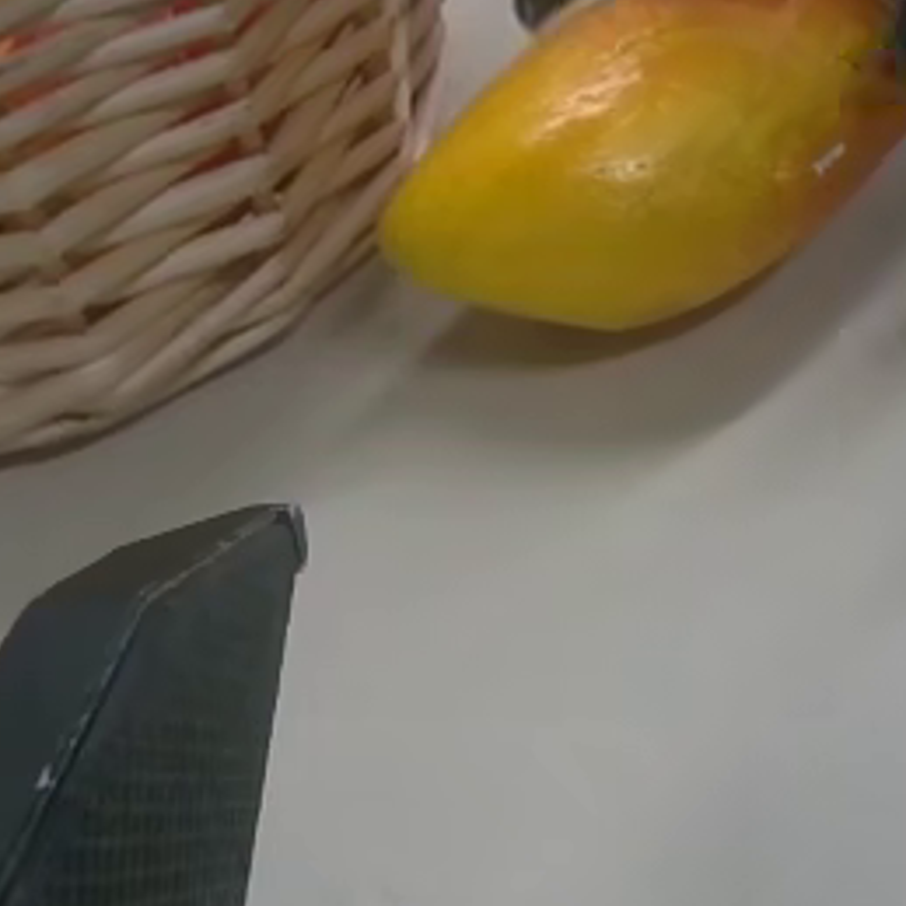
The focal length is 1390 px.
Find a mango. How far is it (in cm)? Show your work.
Position in the image: (690, 124)
Edge pixels: (555, 26), (782, 254)
Size in pixels = √((782 − 555)² + (254 − 26)²) = 322 px
Actual size ≈ 5.4 cm
Depth = focal length × actual size ÷ size in pixels = 1390 × 5.4 ÷ 322 = 23.3 cm
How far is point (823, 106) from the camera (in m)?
0.228
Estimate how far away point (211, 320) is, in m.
0.224
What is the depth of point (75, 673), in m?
0.070
